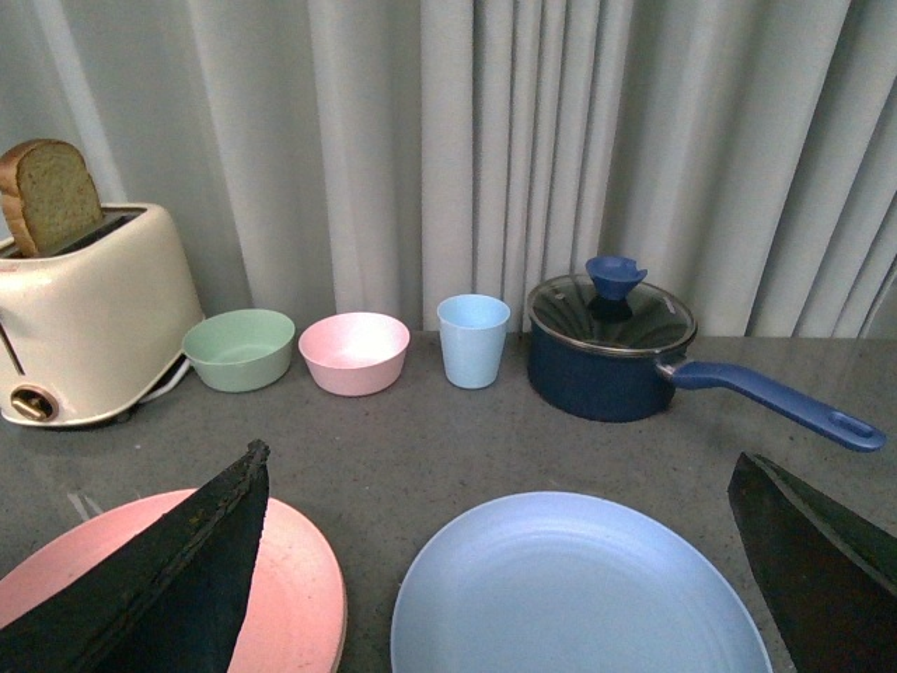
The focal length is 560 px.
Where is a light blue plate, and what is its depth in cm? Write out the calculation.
Location: (555, 582)
Edge pixels: (404, 582), (726, 582)
Span in pixels = 726 - 404 = 322 px
True span ~ 21.4 cm
Depth = focal length * true span / span in pixels = 560 * 21.4 / 322 = 37.2 cm
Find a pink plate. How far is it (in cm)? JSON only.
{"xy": [295, 627], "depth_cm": 35.2}
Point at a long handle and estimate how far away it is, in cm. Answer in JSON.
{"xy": [690, 375], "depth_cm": 49.8}
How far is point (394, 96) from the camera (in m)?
0.589
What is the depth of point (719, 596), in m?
0.364
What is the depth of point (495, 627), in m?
0.362
